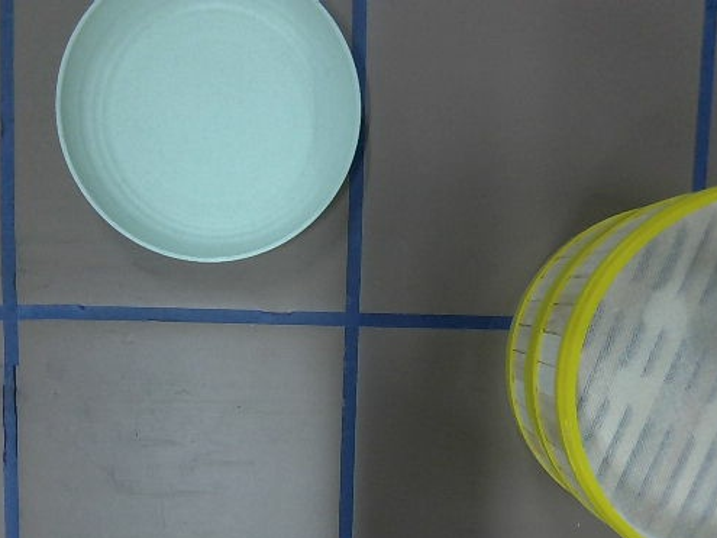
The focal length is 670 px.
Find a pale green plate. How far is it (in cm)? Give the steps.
Location: (209, 115)
Edge pixels: (58, 130), (358, 130)
Size in the image = 358 - 58 = 300 px
True size ~ 19.8 cm
Depth = focal length * true size / size in the image = 670 * 19.8 / 300 = 44.2 cm
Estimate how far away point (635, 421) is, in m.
0.397
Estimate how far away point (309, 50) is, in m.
0.455
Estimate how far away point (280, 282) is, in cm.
47.6
